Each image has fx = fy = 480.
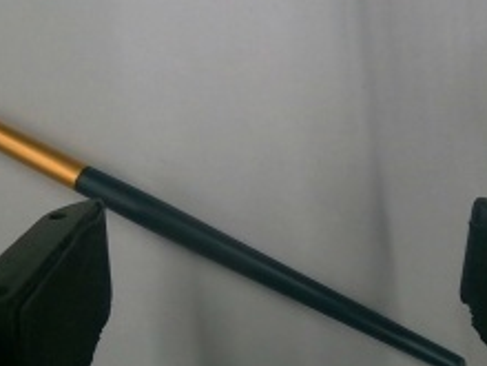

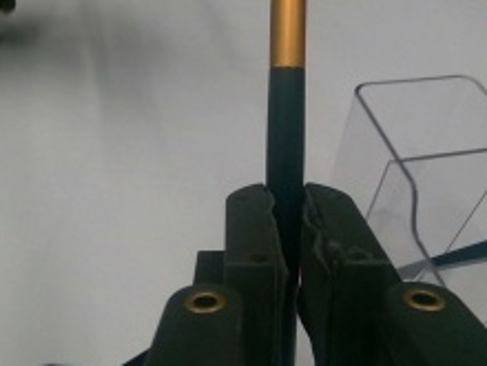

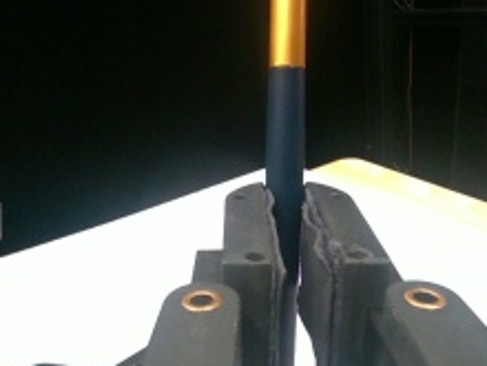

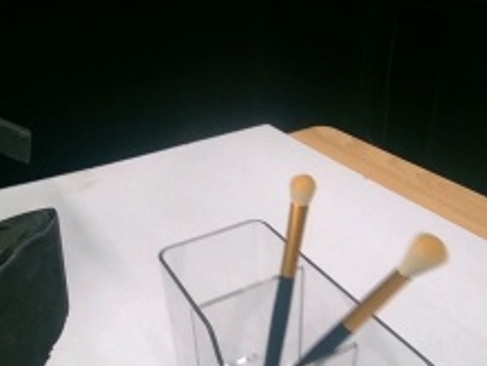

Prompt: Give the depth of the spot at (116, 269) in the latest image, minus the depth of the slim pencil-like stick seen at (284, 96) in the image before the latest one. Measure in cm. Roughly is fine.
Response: 30

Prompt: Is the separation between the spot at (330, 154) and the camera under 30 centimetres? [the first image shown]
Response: Yes

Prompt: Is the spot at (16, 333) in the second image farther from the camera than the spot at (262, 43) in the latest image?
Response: No

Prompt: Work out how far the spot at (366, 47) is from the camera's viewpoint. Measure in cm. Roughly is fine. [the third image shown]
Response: 141

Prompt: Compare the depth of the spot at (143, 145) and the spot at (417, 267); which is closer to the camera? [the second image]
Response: spot at (417, 267)

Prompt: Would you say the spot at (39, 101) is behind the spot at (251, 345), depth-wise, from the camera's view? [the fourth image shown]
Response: Yes

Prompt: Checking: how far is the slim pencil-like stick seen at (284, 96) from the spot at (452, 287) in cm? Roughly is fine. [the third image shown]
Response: 30

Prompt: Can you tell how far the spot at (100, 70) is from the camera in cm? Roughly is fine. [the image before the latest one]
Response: 105

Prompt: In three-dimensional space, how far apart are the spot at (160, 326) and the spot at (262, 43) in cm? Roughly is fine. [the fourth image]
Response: 105

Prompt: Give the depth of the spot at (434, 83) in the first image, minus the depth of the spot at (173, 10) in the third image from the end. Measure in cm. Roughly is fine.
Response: -32

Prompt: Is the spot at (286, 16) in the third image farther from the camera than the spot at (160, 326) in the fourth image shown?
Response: No

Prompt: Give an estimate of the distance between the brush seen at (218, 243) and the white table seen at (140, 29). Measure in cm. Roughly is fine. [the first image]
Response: 6

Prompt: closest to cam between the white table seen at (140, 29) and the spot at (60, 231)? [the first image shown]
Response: spot at (60, 231)

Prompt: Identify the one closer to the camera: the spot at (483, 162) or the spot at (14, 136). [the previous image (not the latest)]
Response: spot at (14, 136)

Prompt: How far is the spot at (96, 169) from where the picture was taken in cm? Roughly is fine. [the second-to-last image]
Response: 110

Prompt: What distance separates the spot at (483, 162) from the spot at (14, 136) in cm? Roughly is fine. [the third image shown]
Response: 133

